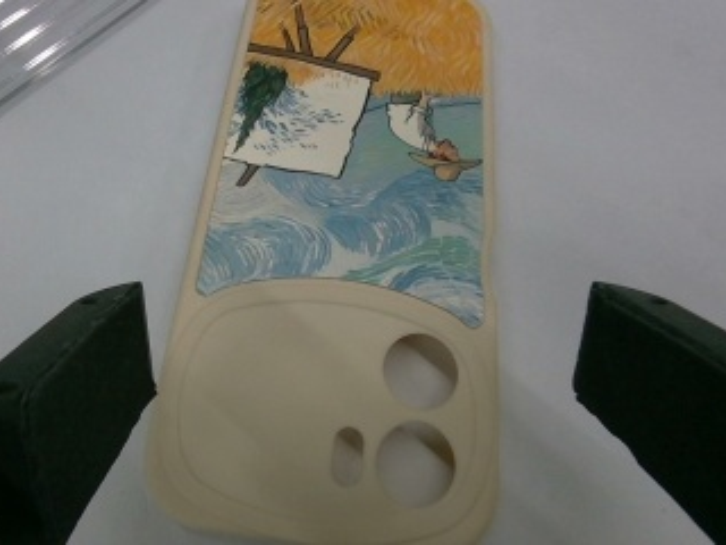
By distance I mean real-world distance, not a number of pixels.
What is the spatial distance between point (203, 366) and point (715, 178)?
0.166 m

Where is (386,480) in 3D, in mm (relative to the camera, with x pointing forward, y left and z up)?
(123, -6, -51)

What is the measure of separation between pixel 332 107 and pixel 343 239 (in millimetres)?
46

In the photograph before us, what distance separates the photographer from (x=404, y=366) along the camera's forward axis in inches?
5.26

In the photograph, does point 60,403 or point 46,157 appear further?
point 46,157

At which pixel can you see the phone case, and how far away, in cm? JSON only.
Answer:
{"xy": [339, 273], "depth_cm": 14.0}

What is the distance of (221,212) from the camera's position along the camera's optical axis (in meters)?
0.142

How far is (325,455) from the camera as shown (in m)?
0.123

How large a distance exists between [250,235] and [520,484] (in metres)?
0.097

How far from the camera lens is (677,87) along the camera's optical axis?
17.6cm

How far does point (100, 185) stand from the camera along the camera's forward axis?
14.1 centimetres

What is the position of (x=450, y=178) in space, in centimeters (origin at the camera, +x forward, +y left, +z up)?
(15.4, -2.6, 2.9)

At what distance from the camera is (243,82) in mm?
157

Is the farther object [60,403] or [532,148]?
[532,148]

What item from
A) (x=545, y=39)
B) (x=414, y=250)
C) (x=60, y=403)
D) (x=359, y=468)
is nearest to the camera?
(x=60, y=403)

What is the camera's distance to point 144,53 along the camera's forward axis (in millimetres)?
159

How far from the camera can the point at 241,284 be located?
0.136 meters

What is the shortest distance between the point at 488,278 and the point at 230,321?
74mm
